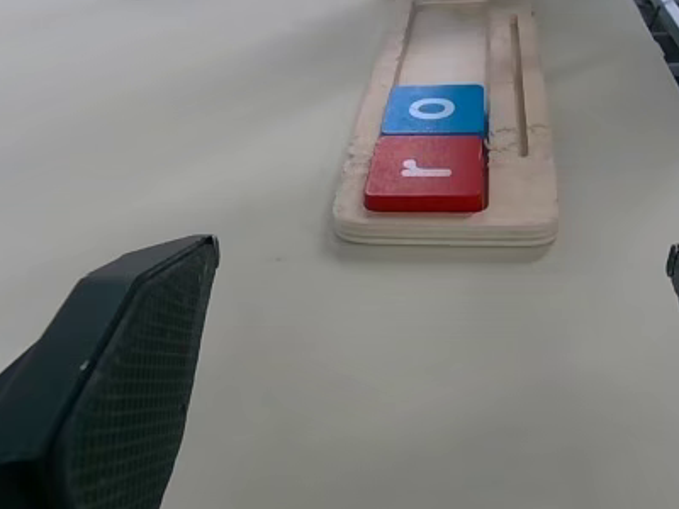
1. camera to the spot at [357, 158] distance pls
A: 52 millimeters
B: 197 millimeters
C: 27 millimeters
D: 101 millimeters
B
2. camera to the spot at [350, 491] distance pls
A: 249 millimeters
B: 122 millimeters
B
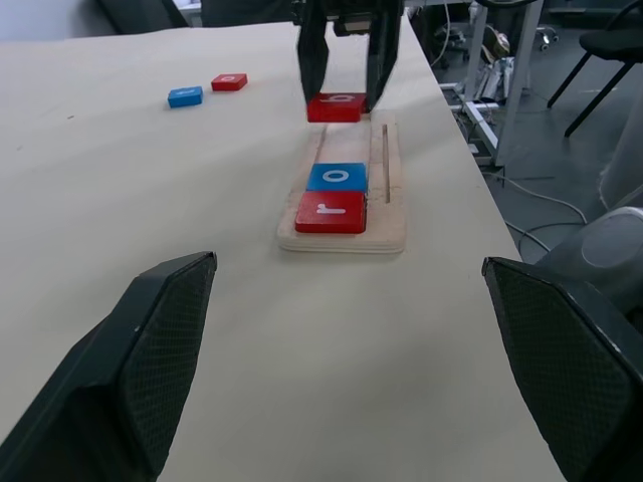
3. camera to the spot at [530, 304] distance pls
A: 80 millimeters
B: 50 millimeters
A
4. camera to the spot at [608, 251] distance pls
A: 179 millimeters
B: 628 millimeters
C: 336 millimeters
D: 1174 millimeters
C
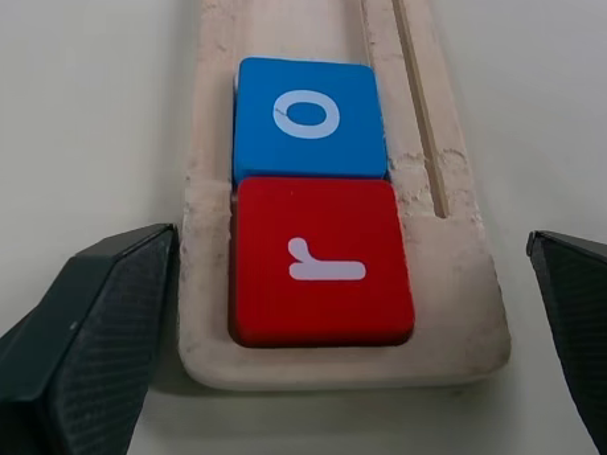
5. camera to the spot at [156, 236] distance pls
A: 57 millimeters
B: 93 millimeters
B
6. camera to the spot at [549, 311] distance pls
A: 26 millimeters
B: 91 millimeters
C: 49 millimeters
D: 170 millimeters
B
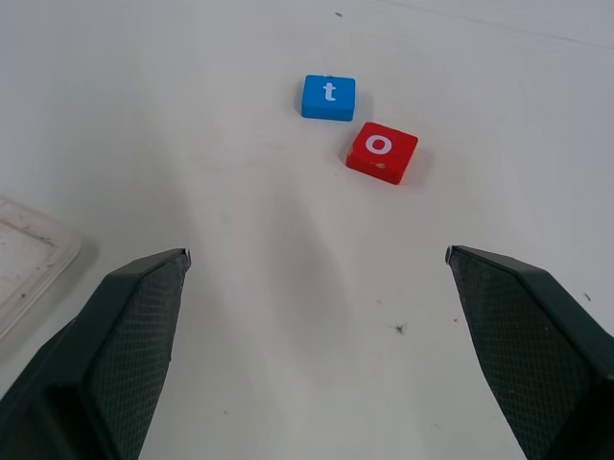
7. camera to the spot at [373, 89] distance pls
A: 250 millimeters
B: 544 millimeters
A
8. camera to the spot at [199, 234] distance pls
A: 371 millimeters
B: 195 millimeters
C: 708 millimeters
B
